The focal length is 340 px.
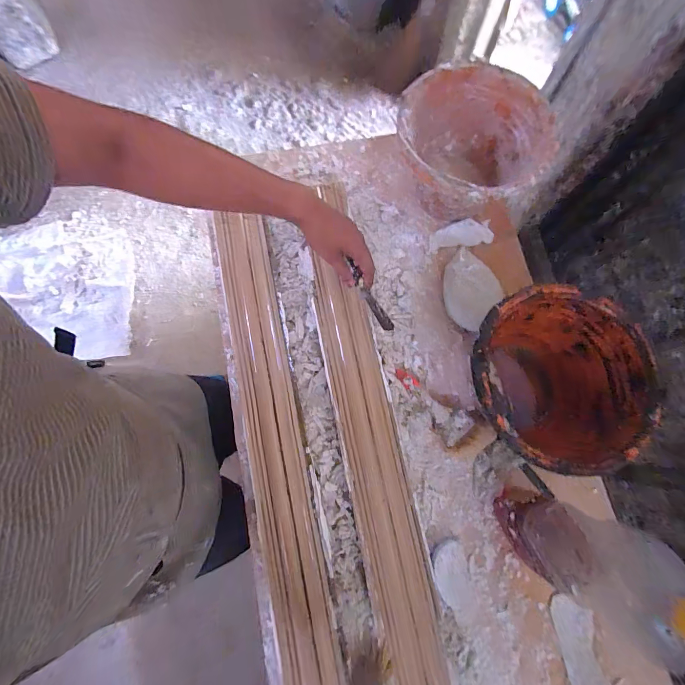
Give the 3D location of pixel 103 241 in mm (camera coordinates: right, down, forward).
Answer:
(-1071, -453, 1541)

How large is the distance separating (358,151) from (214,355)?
1.02m

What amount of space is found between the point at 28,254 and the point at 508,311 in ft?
6.41

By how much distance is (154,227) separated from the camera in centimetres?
158.0

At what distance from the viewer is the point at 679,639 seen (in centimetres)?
30.7

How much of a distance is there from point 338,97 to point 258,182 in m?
1.66

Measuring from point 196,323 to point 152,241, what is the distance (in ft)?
1.51

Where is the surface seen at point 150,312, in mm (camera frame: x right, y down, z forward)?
(-814, -127, 1459)

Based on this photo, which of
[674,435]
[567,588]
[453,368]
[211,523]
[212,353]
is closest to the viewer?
[567,588]

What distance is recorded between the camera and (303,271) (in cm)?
63.5

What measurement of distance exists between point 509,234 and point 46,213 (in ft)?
6.32

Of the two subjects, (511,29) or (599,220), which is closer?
(599,220)

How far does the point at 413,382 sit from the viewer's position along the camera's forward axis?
23.72 inches

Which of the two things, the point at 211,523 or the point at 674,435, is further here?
the point at 674,435

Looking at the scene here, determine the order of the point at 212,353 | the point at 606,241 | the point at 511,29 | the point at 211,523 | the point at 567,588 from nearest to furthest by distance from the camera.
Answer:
the point at 567,588 → the point at 211,523 → the point at 606,241 → the point at 212,353 → the point at 511,29

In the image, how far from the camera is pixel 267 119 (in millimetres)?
1704

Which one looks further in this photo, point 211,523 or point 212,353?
point 212,353

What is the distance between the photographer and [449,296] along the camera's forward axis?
1.971ft

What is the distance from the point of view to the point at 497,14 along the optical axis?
1287 millimetres

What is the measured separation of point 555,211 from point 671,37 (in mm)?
607

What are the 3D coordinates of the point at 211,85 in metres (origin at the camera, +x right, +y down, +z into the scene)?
(-0.656, -1.289, 1.724)

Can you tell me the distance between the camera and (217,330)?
1.46m

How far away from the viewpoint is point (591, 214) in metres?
1.06
